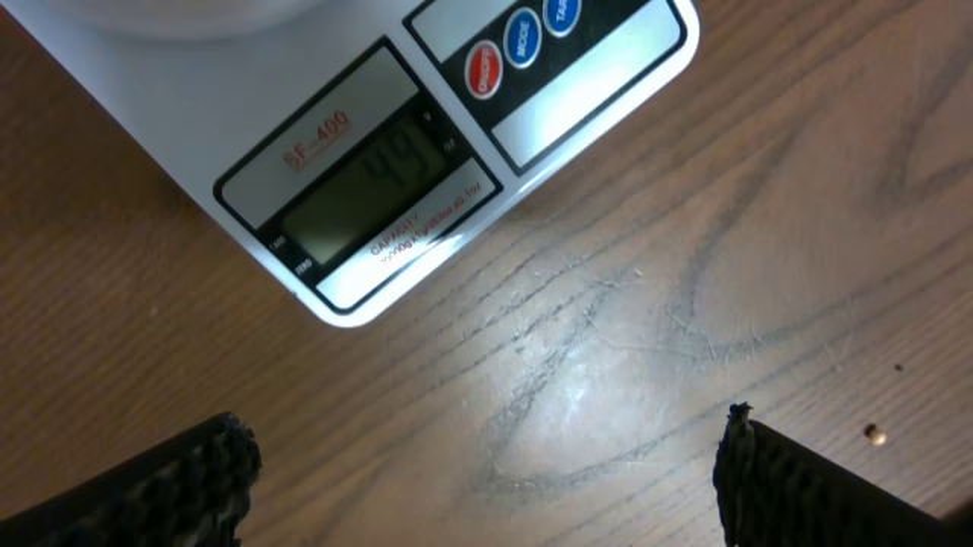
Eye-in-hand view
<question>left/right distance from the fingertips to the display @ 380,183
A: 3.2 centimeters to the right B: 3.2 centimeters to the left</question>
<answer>B</answer>
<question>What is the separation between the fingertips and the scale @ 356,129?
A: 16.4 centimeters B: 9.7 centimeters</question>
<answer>B</answer>
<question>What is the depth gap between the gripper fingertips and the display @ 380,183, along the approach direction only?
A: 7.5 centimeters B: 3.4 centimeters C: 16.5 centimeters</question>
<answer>A</answer>
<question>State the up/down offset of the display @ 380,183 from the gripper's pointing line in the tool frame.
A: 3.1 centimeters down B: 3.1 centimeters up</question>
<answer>B</answer>
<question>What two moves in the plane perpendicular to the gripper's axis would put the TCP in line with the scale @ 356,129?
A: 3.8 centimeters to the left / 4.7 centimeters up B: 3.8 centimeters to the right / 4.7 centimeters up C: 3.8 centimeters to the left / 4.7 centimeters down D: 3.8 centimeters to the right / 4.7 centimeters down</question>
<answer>A</answer>
